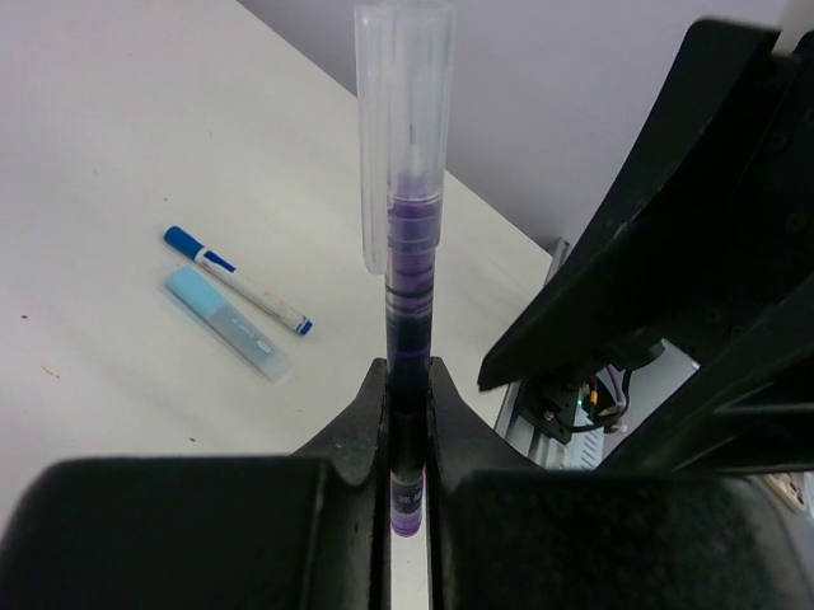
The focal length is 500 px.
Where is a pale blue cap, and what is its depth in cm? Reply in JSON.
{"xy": [199, 295], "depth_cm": 39.2}
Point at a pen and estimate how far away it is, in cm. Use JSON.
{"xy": [176, 235], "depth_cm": 41.8}
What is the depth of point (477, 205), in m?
0.751
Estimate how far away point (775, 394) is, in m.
0.120
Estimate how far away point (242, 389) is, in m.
0.378
